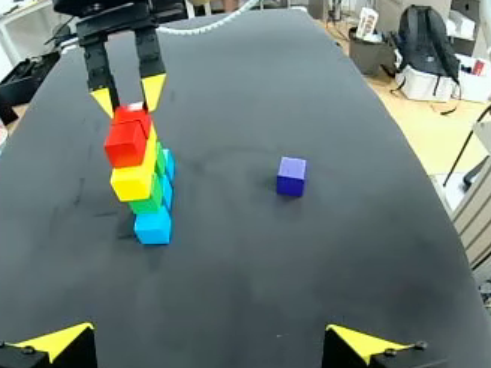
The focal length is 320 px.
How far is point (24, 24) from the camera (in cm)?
236.0
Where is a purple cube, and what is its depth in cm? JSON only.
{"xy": [291, 178], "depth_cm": 33.1}
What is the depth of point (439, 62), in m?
1.34
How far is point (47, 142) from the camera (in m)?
0.49
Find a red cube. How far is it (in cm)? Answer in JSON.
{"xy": [124, 144], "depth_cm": 26.6}
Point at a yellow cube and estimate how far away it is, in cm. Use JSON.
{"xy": [130, 181], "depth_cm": 28.2}
